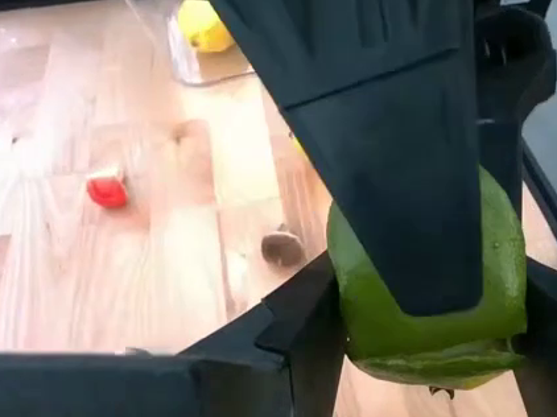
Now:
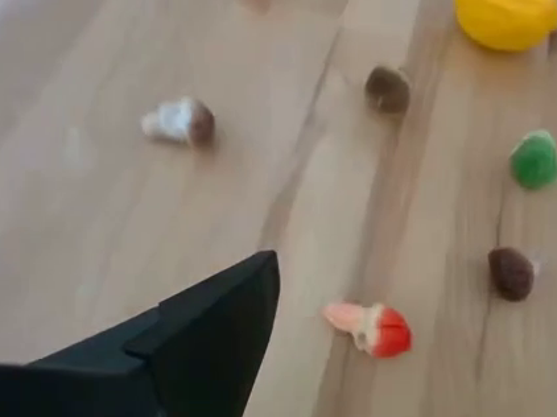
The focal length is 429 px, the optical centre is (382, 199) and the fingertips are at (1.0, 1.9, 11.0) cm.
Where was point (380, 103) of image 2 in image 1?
[281, 262]
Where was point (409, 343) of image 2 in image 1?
out of view
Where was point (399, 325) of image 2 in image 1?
out of view
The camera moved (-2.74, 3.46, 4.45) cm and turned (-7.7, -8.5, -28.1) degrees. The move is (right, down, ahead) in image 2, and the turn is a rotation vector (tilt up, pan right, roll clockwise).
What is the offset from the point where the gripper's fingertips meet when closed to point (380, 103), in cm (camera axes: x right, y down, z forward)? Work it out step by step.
Match in image 1: (281, 262)
Lens distortion: small
With the camera's turn undone = (281, 262) rotated by (7.7, 8.5, 28.1) degrees = (341, 167)
Shift in y = 167 - 103 = 64 px
Pixels from centre = 167 - 199 = -32 px
Depth = (focal length · move down - pixels from centre · move ahead) / shift = (429 · 3.46 - (-32) · 4.45) / 64 = (1484.34 - (-142.4)) / 64 = 1626.74 / 64 = 25.4 cm
Right of the camera = (x - centre x) · depth / focal length = (380 - 382) · 25.4 / 429 = -0.1 cm
Down from the camera = (y - centre y) · depth / focal length = (103 - 199) · 25.4 / 429 = -5.7 cm
Offset = (right, down, depth) - fingertips = (-0.1, -5.7, 25.4) - (1.0, 1.9, 11.0) = (-1.1, -7.6, 14.4) cm
Between the fingers? no
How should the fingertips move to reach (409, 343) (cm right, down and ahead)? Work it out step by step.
Match in image 1: out of view, so can't triangulate
Depth ≈ 19.1 cm
Right of the camera = (x - centre x) · depth / focal length = (409 - 382) · 19.1 / 429 = 1.2 cm
Down from the camera = (y - centre y) · depth / focal length = (343 - 199) · 19.1 / 429 = 6.4 cm
Offset = (right, down, depth) - fingertips = (1.2, 6.4, 19.1) - (1.0, 1.9, 11.0) = (0.2, 4.5, 8.1) cm
Between the fingers? no
